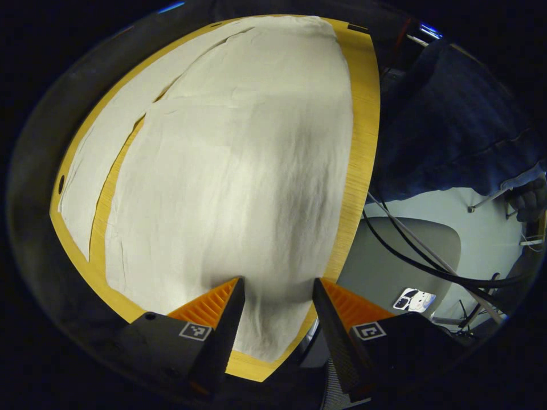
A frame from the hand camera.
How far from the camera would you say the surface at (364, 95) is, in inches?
6.0 inches
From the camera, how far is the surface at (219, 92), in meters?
0.166 meters
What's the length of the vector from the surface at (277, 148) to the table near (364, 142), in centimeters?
8.3 centimeters
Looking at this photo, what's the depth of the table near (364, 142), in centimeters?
14.6 centimeters
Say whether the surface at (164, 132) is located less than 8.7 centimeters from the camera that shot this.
no
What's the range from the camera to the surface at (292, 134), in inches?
6.1 inches
